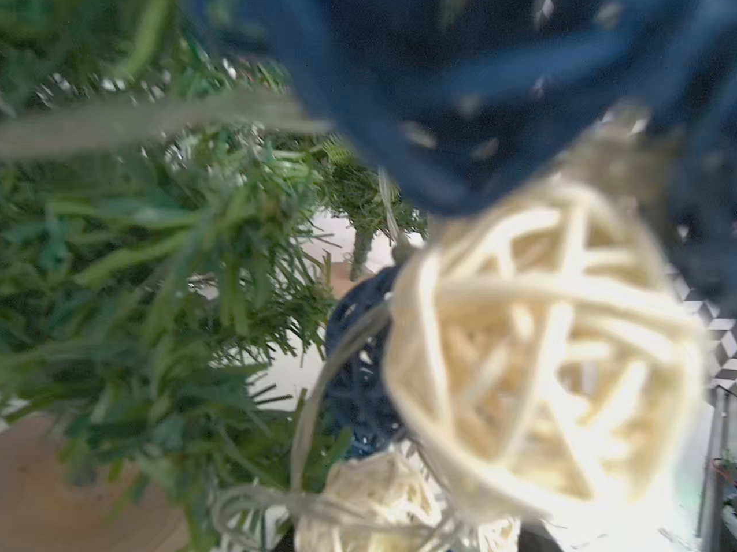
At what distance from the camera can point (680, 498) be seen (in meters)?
0.364

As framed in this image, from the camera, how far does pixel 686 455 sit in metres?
0.418

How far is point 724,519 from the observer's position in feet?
1.112

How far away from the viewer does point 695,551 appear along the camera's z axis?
318 mm

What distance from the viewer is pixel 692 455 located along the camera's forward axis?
1.381ft

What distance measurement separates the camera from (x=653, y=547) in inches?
12.32

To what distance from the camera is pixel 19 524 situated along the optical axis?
7.33 inches

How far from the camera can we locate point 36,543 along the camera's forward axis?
0.598 feet

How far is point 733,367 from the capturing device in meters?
0.558
